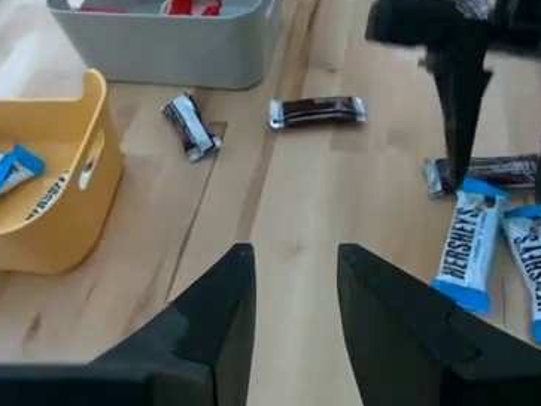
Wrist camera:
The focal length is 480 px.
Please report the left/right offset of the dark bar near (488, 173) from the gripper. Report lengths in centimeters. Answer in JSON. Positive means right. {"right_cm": 15.4}
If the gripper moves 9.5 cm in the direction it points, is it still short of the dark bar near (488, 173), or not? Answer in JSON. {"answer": true}
